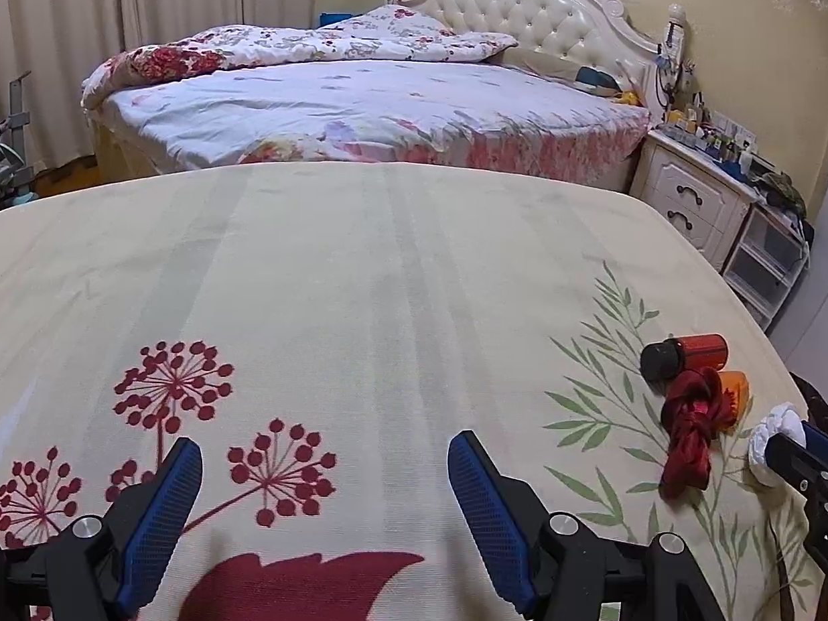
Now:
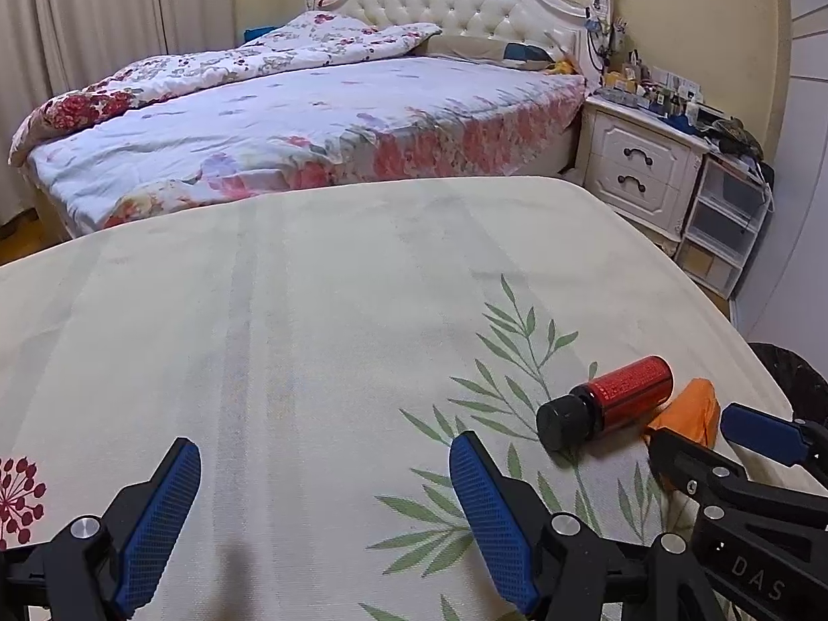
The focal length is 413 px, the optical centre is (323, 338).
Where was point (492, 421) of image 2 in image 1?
[611, 356]
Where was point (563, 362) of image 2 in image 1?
[651, 328]
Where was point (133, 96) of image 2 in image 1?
[223, 58]
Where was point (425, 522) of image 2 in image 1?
[578, 415]
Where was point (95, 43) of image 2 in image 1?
[173, 6]
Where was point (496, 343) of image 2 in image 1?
[606, 307]
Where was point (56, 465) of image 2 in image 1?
[238, 353]
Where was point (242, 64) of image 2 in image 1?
[329, 45]
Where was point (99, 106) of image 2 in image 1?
[189, 62]
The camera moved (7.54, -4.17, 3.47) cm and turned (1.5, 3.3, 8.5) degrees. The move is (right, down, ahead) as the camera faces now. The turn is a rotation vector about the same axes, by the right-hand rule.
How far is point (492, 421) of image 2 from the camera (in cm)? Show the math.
Same point in image 1: (611, 356)
Lens distortion: too large to triangulate
Estimated depth ~ 15.7 cm
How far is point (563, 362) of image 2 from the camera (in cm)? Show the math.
Same point in image 1: (651, 328)
Lens distortion: too large to triangulate
Estimated depth ~ 17.5 cm
